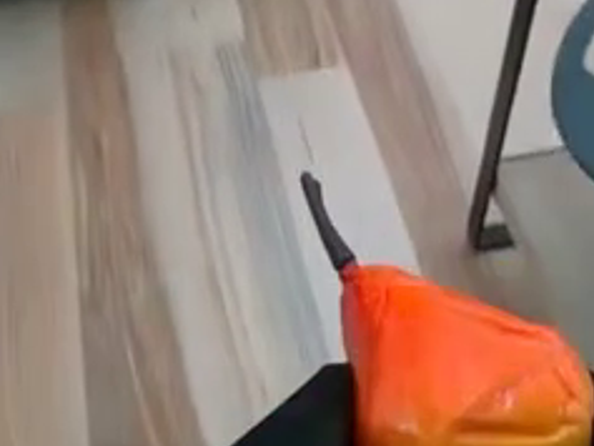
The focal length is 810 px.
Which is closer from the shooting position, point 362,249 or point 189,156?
point 362,249

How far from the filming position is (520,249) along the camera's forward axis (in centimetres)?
27.4

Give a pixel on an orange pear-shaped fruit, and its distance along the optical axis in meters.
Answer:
[459, 414], 0.081 meters

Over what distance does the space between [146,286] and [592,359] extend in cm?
17.1

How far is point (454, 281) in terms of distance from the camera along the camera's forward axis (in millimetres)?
318

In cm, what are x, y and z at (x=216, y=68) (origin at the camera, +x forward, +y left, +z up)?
(39.8, 3.7, 7.3)

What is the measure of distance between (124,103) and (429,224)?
0.152 metres

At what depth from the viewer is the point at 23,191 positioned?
0.357 meters

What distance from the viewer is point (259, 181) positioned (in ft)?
1.162

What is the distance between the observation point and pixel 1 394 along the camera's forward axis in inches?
11.79

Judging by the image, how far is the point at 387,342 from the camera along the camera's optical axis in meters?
0.092

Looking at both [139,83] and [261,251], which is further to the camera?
[139,83]

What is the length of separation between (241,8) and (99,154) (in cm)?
11.3

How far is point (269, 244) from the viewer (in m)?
0.334

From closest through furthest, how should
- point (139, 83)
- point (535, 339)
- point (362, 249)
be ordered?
point (535, 339) < point (362, 249) < point (139, 83)

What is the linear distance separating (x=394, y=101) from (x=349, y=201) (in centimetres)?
6.4

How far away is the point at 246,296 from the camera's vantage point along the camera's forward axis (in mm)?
319

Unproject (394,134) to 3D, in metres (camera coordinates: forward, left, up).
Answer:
(0.368, -0.045, 0.040)
